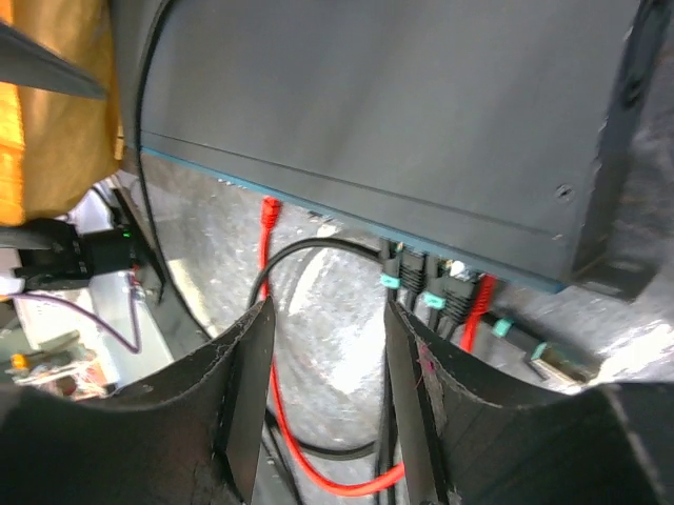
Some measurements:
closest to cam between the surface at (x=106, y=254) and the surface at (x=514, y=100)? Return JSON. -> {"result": "surface at (x=514, y=100)"}
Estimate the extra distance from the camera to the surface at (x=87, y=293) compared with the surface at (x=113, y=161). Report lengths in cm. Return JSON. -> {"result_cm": 37.6}
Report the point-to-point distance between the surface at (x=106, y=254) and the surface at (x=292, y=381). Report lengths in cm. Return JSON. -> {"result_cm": 34.9}
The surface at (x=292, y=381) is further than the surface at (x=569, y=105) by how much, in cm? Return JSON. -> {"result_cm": 23.7}
